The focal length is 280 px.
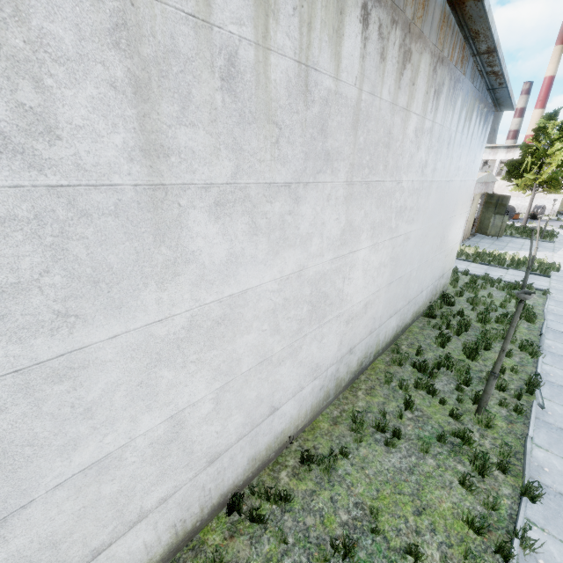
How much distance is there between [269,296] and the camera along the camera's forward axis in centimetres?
423

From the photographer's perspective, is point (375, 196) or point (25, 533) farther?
point (375, 196)

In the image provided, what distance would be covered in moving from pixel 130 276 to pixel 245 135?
1964 millimetres

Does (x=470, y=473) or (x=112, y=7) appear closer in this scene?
(x=112, y=7)

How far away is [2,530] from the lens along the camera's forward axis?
8.03 feet

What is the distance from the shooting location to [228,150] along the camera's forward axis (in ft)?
10.0

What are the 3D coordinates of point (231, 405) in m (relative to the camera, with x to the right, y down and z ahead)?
(-0.75, 1.87, 4.27)

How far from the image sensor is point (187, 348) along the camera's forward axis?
338 centimetres

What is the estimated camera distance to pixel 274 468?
219 inches

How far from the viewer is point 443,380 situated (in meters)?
8.06

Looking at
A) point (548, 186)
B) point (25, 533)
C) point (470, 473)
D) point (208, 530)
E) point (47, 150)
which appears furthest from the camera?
point (548, 186)

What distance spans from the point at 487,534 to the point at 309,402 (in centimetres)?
353

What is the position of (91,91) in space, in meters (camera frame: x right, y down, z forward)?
(-1.41, -1.41, 2.09)

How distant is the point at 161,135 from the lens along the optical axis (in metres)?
2.52

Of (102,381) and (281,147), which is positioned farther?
(281,147)

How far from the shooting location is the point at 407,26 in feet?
16.3

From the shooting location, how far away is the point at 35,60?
184 centimetres

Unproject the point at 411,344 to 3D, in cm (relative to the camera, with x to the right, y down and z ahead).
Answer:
(448, 217, 972)

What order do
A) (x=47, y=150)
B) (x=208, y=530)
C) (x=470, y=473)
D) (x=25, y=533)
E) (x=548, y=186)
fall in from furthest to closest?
1. (x=548, y=186)
2. (x=470, y=473)
3. (x=208, y=530)
4. (x=25, y=533)
5. (x=47, y=150)

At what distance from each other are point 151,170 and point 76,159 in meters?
0.57

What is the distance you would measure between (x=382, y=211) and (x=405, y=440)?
16.7 ft

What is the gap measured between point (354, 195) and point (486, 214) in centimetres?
2891

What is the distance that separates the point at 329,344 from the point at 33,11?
5.94m
